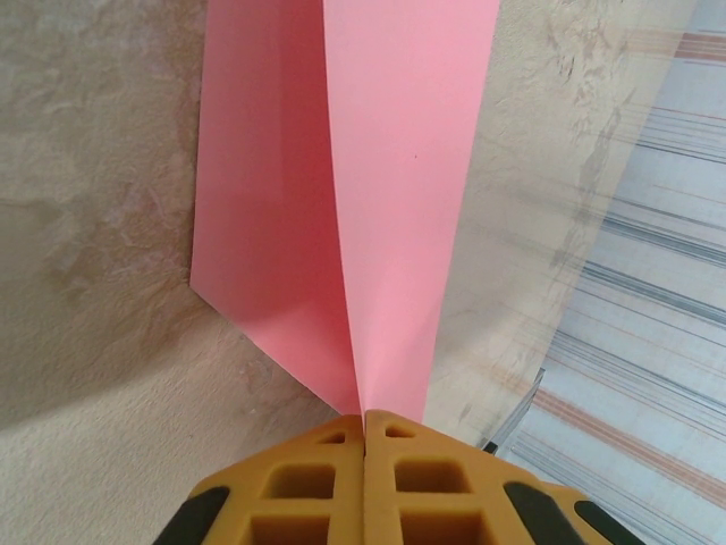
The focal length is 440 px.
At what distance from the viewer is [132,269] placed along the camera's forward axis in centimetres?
8.1

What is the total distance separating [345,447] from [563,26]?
21.2 centimetres

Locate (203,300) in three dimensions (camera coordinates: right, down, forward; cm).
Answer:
(-3.4, 0.7, 9.8)

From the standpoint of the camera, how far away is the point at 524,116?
0.21 m

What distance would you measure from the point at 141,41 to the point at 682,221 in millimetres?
654

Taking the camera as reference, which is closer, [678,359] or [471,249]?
[471,249]

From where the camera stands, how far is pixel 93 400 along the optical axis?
0.09 meters

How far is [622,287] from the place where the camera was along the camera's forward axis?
1.987 feet

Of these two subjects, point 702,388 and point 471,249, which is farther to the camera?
point 702,388

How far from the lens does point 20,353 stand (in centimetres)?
7.1

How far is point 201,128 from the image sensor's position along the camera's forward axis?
0.08 metres

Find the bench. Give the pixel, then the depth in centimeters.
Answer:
[92, 376], 8.3 centimeters

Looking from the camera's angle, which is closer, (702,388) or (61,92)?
(61,92)

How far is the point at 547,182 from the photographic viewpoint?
0.924 ft

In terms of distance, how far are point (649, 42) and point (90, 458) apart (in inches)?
18.02

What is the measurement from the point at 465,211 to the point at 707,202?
20.01 inches

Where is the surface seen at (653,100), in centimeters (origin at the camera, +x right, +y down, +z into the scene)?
(34.5, -19.7, 51.1)

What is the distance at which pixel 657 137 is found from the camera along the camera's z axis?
1.793 ft
